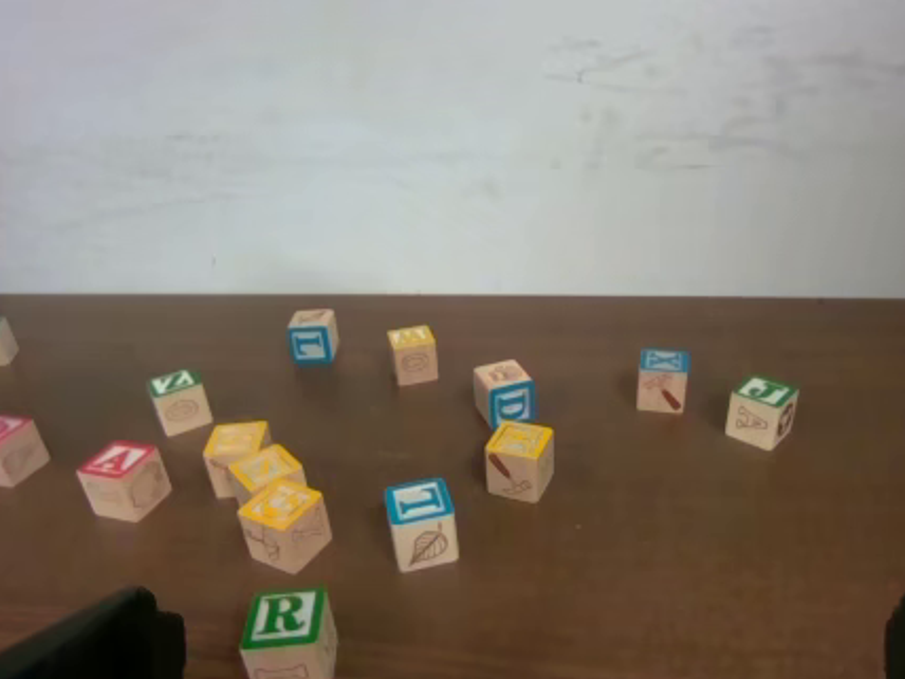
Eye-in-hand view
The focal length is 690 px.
Operator: Suppose the cube located at (5, 453) stays put and the block located at (286, 648) is blown away from it. Would the block located at (286, 648) drift to the right in the photo?
Robot: yes
Operator: In a camera frame with z pointing forward, is the z-offset from the cube located at (5, 453) to the block located at (286, 648) negative or positive?
Robot: negative
Operator: Would telling the robot to swing its gripper leftward in the camera frame send it away from it or toward it, with respect to the cube located at (5, 453)?
Robot: toward it
Operator: Starting a slow upward pan at the bottom of the picture, which would a viewer see before the other: the block located at (286, 648) or the cube located at (5, 453)?
Robot: the block
Operator: If this photo were mirrored left to right, would the block located at (286, 648) end up on the left half?
Robot: no
Operator: Using a camera frame where z increases straight out from the lens, is the z value of the block located at (286, 648) smaller than that of the cube located at (5, 453)?
Robot: yes
